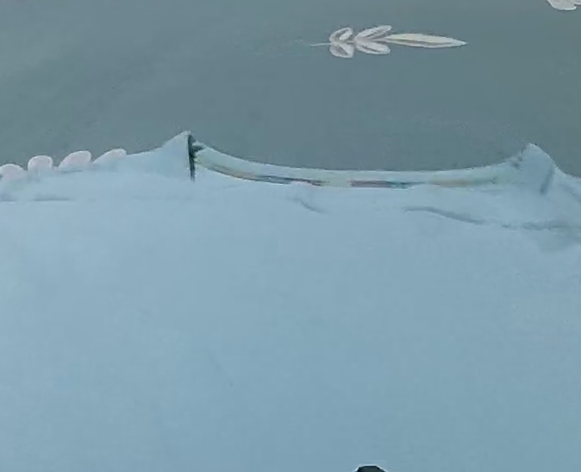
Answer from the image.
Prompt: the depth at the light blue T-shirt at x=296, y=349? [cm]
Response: 22 centimeters.

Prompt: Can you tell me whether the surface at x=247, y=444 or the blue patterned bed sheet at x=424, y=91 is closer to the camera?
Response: The surface at x=247, y=444.

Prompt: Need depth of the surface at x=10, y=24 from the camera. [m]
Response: 0.79 meters.

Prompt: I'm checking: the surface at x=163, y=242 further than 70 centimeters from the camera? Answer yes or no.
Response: No.

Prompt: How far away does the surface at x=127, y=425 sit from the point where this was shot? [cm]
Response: 19 centimeters.

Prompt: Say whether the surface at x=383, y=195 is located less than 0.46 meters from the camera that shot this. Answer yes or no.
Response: Yes.

